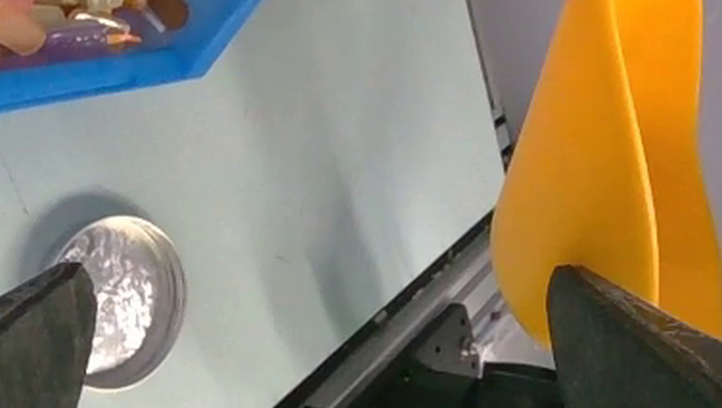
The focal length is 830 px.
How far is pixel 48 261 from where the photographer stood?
38.6 centimetres

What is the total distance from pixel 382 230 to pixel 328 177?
0.235ft

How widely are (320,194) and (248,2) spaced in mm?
208

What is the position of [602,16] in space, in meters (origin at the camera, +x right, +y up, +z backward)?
(0.044, 0.034, -0.150)

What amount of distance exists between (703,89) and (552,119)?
59.4cm

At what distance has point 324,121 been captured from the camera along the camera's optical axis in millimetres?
545

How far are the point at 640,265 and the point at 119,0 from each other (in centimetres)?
27.6

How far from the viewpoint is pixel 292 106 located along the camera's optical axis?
52.0 centimetres

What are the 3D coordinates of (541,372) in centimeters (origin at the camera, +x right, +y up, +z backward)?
(11.4, -10.7, -53.4)

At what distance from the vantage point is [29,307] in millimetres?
117

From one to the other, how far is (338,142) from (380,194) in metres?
0.058

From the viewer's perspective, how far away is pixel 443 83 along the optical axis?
657mm

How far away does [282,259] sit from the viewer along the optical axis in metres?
0.514

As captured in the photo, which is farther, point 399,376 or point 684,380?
point 399,376

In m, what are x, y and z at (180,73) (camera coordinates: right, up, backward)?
(-0.084, 0.061, -0.379)

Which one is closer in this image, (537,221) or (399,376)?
(537,221)

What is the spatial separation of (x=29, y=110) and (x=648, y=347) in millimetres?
340

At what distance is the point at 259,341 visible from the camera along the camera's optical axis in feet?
1.635

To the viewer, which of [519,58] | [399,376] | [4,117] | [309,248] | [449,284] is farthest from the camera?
[519,58]

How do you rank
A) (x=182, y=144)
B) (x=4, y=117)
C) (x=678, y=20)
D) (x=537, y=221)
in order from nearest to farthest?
1. (x=537, y=221)
2. (x=678, y=20)
3. (x=4, y=117)
4. (x=182, y=144)

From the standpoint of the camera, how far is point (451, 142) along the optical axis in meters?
0.668

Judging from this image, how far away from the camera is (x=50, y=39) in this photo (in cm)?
33.5

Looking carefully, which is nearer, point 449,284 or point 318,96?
point 318,96
